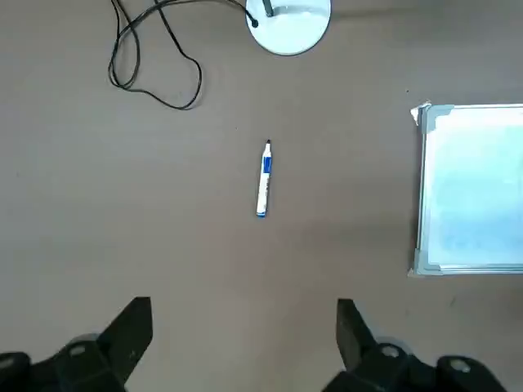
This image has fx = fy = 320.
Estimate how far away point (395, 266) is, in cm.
58.0
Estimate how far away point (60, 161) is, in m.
0.58
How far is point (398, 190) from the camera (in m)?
0.56
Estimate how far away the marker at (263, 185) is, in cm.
55.9
